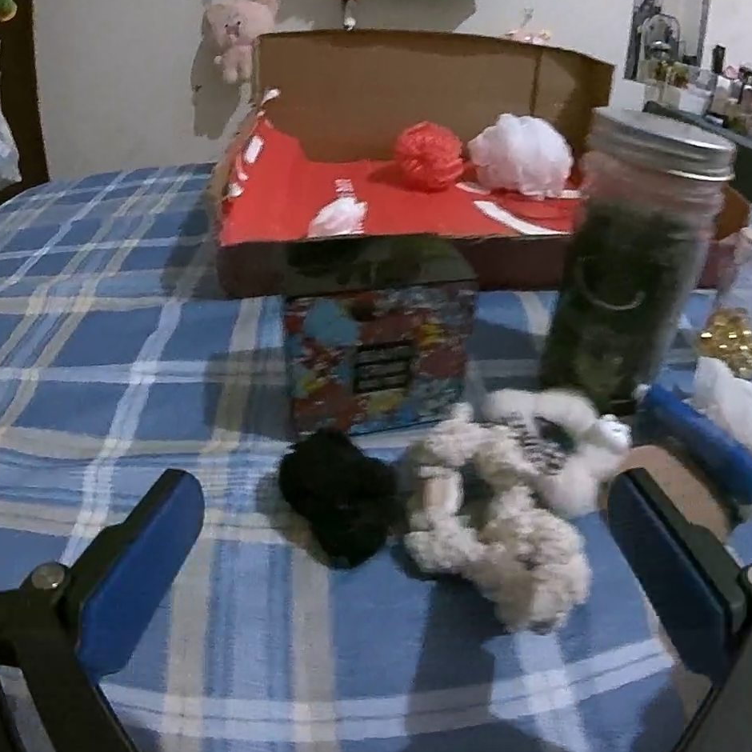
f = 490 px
In the image, which direction should the pink plush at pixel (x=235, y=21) be nudged to increase its distance from the red yarn ball, right or left?
Answer: Left.
Tap the pink plush on its side nearest the metal lid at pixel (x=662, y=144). Does it scoot right or left as the camera sees it?
Answer: Left.
A rope from the camera is just long enough to reach the metal lid. Would it reach the pink plush too?
Answer: No.
Reading across the image the way English is read, which one comes earlier, the metal lid or the red yarn ball?
Answer: The red yarn ball.
